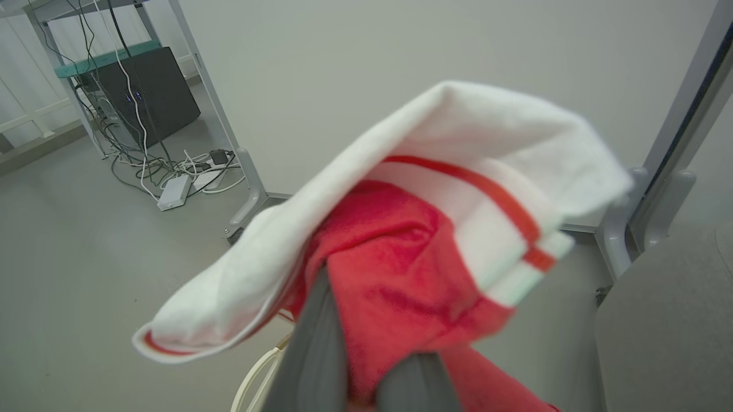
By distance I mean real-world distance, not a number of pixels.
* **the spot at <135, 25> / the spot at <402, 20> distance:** 201.7 cm.
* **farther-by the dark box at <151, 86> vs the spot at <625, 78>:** 121.6 cm.
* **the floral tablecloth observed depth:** Not found.
